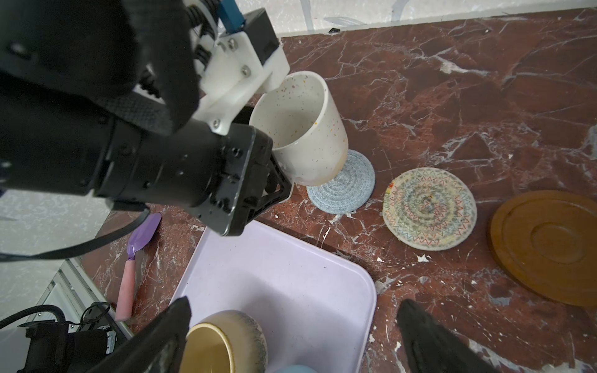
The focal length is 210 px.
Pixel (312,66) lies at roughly 471 mm from the camera.
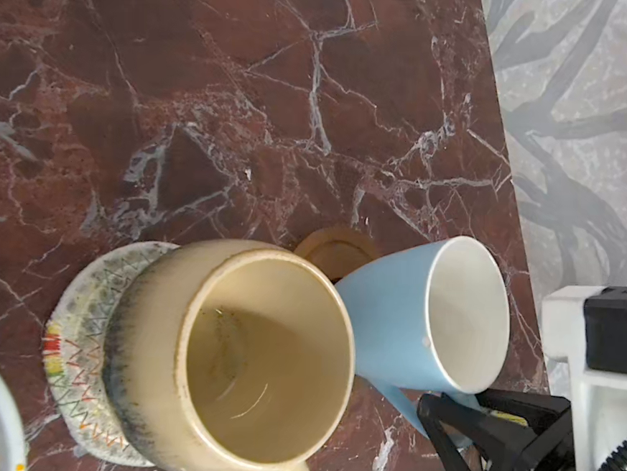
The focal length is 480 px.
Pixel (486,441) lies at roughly 231 mm from the camera.
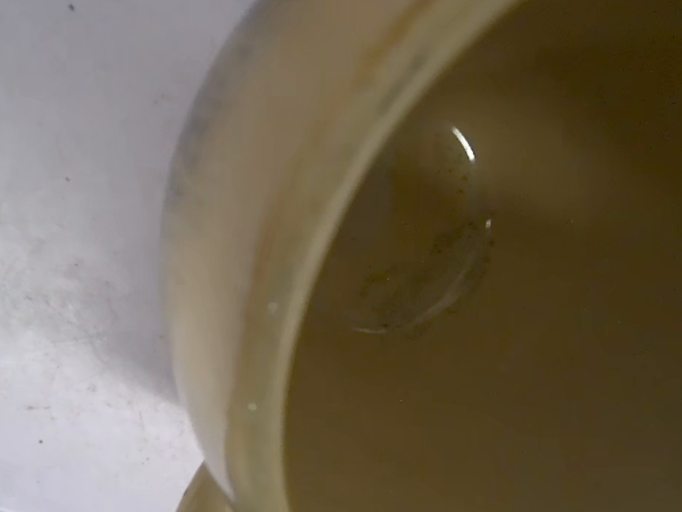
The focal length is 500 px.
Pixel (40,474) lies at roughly 127 mm from the camera.
